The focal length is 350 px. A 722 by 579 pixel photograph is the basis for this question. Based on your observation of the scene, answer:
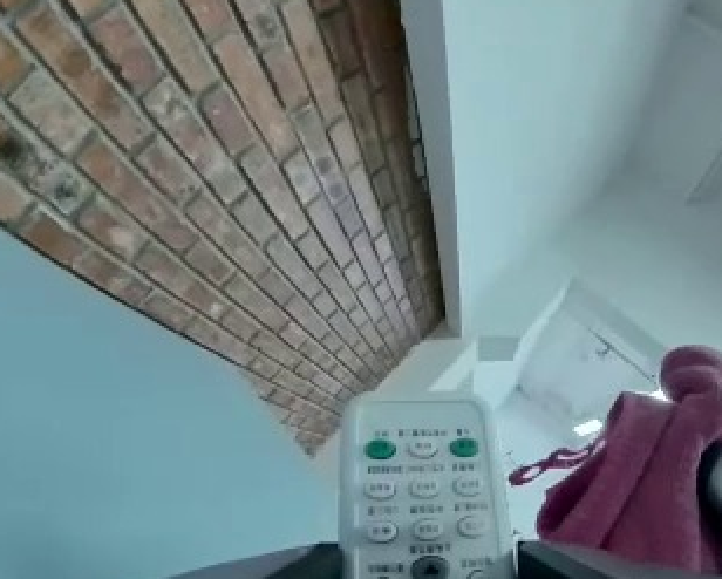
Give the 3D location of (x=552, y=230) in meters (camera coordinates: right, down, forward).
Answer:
(0.994, -0.348, 1.735)

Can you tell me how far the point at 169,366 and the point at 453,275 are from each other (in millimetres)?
945

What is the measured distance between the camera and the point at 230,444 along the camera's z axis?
471 mm

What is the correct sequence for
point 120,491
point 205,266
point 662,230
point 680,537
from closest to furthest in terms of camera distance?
point 680,537, point 120,491, point 205,266, point 662,230

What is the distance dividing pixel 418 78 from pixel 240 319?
62.4 cm

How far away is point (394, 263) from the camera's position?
113.1 centimetres

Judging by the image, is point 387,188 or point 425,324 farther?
point 425,324

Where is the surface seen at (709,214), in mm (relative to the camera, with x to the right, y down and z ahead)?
(2204, -633, 1686)

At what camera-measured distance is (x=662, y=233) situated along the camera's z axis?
171.0cm

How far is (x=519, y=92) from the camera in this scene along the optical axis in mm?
781

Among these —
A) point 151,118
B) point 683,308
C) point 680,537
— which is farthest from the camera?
point 683,308

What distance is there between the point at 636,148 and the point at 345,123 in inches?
90.39

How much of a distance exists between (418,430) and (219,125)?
0.596 metres

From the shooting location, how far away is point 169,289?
63.5cm

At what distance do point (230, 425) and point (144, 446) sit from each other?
0.226m

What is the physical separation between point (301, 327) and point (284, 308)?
0.355ft

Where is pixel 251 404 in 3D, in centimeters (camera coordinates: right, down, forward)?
(-23.0, 22.8, 70.1)

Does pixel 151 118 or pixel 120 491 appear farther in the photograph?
pixel 151 118

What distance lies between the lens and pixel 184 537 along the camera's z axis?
24.1 cm

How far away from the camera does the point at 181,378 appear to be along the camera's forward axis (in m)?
0.536

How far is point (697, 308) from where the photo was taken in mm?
1413

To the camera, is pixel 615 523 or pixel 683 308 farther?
pixel 683 308

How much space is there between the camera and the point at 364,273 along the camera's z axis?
3.460ft
